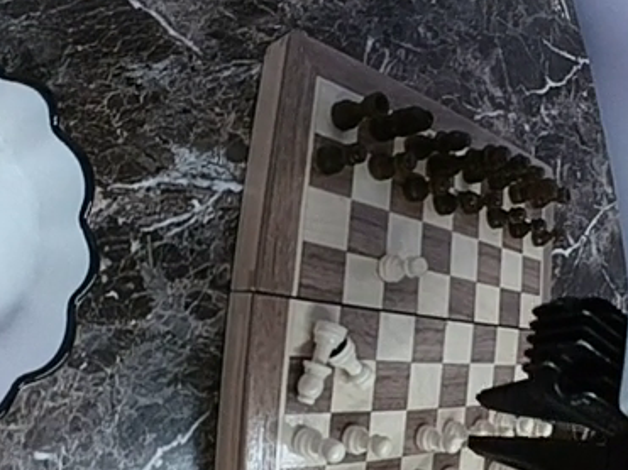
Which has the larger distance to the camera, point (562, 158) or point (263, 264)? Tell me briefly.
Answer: That would be point (562, 158).
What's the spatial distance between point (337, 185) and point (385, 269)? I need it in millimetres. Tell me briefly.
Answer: approx 56 mm
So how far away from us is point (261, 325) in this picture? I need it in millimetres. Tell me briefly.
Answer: About 278 mm.
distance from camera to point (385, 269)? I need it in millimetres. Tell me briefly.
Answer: Depth: 328 mm.
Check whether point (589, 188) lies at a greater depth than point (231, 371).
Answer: Yes.
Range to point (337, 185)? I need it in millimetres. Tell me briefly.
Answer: I'd say 317 mm.
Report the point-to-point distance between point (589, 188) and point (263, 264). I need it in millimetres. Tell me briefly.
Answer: Roughly 451 mm.
